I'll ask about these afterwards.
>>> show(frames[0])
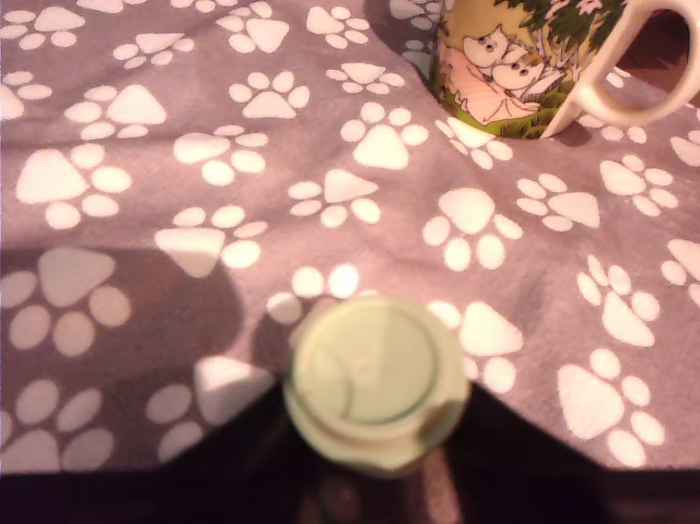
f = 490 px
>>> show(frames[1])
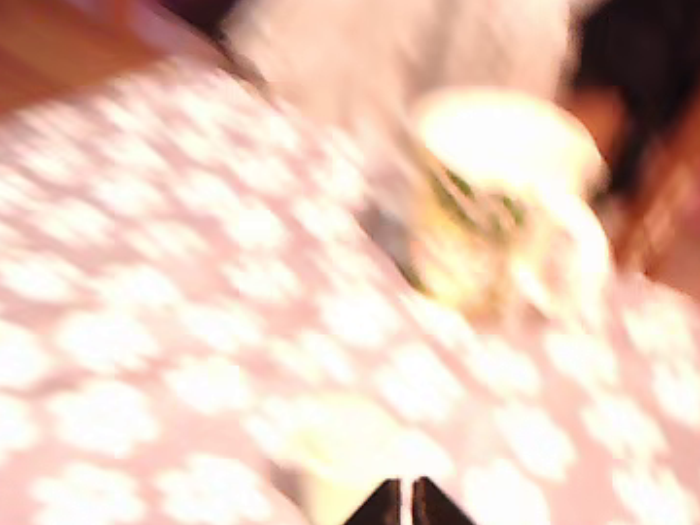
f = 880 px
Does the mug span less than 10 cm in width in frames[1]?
Yes
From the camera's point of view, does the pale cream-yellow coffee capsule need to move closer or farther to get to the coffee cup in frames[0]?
Farther
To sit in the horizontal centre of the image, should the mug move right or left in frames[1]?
Left
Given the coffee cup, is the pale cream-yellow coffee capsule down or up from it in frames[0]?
Down
